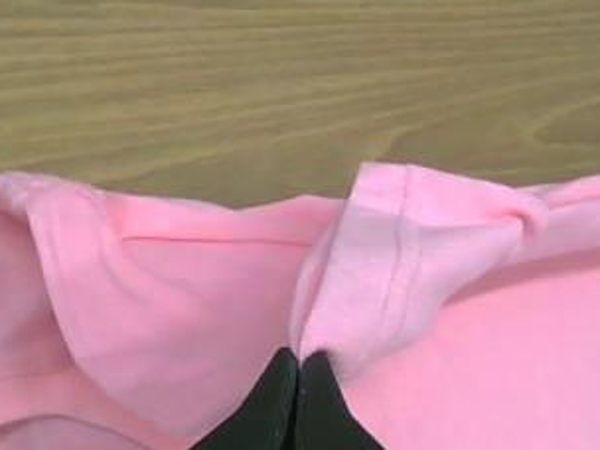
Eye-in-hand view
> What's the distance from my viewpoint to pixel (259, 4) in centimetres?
Approximately 37.9 cm.
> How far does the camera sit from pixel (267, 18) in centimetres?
Approximately 37.7 cm.
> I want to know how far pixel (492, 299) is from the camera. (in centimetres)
Approximately 36.1 cm.
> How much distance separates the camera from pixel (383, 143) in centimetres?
Approximately 37.5 cm.
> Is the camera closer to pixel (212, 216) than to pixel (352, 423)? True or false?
False.
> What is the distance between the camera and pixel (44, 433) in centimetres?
Approximately 25.2 cm.
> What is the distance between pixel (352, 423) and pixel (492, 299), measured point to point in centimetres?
Approximately 27.2 cm.
